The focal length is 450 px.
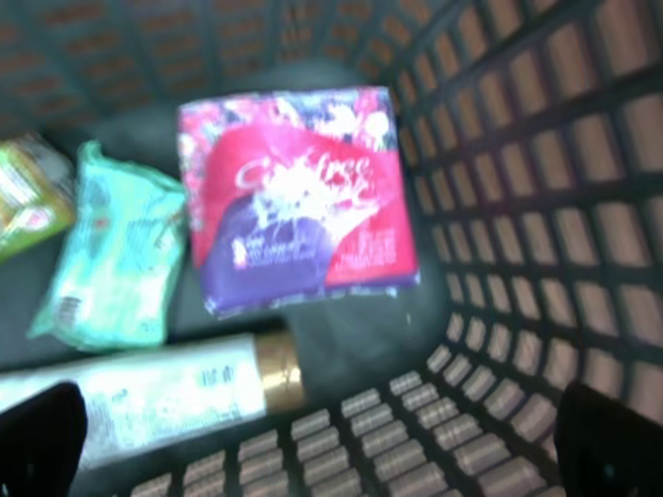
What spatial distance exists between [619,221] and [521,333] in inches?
3.64

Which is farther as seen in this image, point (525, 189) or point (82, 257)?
point (82, 257)

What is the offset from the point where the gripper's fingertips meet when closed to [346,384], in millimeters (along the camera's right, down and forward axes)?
(15, 62, 223)

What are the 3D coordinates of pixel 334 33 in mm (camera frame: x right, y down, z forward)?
(2, -130, 272)

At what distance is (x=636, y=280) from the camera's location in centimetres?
17.7

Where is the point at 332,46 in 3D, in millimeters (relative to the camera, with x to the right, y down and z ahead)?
(0, -130, 289)

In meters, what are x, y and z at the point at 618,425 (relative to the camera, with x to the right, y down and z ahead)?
(0.047, 0.029, 0.074)

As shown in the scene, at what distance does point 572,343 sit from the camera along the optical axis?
21.5 centimetres

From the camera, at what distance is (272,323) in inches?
12.23

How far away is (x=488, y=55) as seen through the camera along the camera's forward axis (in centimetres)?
20.9

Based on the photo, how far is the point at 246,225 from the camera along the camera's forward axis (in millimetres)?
248

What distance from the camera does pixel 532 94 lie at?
0.19 meters

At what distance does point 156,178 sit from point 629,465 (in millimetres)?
260

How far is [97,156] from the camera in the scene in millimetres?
265

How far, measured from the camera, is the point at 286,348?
27.6cm

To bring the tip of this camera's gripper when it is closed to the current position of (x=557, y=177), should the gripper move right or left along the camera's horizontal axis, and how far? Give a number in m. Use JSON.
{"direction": "right", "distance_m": 0.102}

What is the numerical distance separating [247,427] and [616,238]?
243mm

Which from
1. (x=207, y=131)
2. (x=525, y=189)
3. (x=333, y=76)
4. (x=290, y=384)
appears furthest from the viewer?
(x=333, y=76)

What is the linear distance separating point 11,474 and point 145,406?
212 millimetres

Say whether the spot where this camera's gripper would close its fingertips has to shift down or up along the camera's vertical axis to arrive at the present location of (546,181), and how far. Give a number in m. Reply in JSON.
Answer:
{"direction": "up", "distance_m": 0.064}

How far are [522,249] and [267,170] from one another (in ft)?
0.46

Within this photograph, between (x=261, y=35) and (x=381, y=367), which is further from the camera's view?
(x=381, y=367)

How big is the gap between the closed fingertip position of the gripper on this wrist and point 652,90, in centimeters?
14.9

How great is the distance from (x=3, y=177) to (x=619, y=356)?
1.027 feet

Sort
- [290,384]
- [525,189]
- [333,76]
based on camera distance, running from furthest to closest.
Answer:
[333,76]
[290,384]
[525,189]

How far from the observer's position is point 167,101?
0.935ft

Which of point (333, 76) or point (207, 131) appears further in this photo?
point (333, 76)
